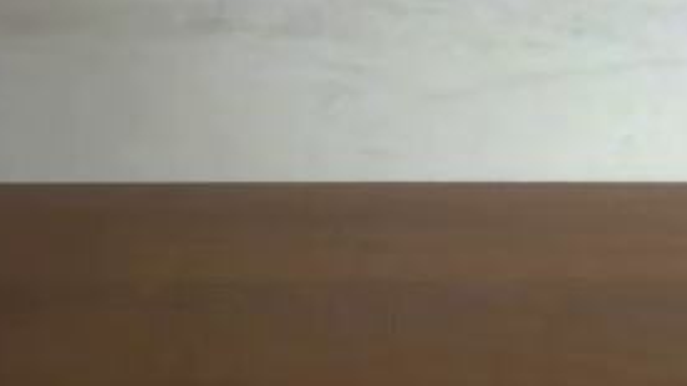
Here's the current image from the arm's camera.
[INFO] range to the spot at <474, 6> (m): 0.58
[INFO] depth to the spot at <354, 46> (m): 0.60
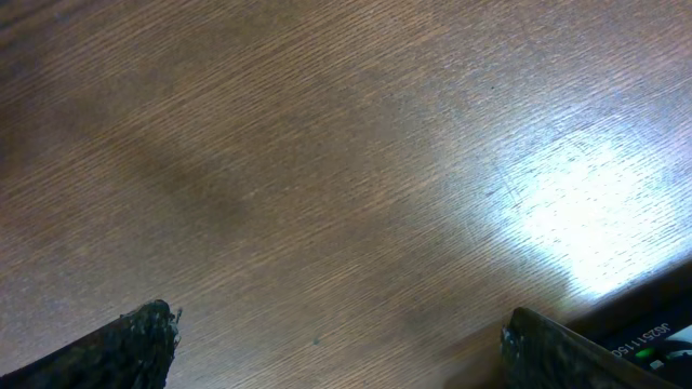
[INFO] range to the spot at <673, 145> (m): 0.22
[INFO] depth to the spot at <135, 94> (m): 0.20
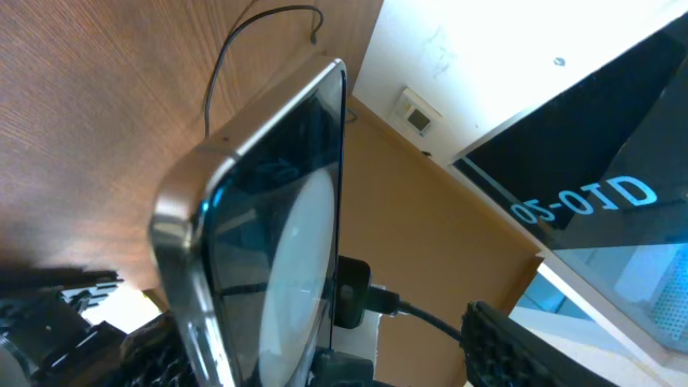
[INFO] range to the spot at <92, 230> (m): 0.45
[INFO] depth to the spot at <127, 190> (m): 0.45
